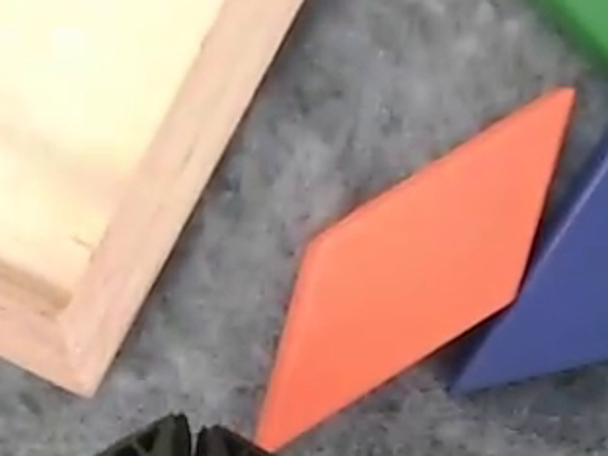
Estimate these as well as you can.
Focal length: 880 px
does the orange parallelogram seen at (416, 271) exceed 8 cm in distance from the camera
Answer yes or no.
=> yes
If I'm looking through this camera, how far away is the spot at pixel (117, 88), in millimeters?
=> The camera is 141 mm from the spot at pixel (117, 88).
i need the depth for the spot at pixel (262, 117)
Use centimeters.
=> Looks like 14.6 cm.
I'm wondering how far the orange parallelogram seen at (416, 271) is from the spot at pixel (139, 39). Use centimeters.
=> I'd say 5.7 cm.
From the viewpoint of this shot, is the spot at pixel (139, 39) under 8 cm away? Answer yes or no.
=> no
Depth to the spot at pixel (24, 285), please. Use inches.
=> The spot at pixel (24, 285) sits about 5.4 in away.
